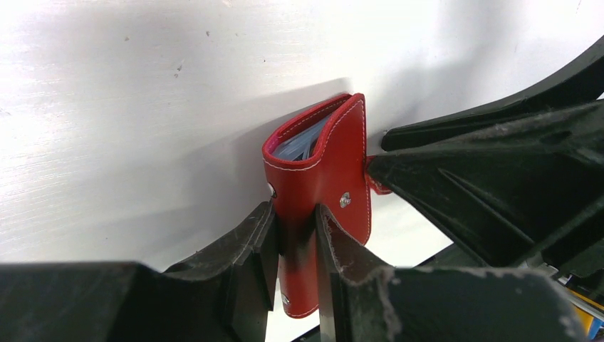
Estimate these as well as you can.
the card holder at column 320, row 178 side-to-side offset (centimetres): right by 1.0
